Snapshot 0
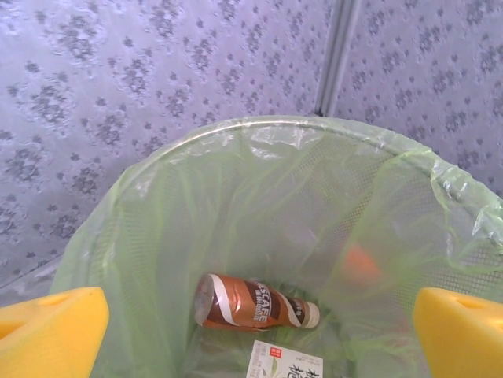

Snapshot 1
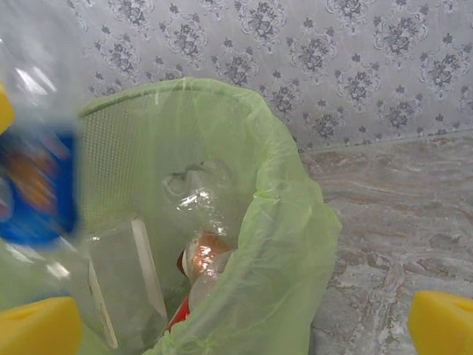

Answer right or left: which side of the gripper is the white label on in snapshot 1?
Left.

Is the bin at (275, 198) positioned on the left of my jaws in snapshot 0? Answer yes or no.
No.

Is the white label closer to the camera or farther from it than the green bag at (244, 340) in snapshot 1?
Farther.

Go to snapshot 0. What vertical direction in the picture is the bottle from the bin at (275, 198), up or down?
Down.

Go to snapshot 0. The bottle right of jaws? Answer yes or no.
No.

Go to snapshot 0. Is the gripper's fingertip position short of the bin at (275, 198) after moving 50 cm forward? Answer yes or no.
No.

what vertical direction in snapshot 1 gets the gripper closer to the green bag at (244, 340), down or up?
Down.

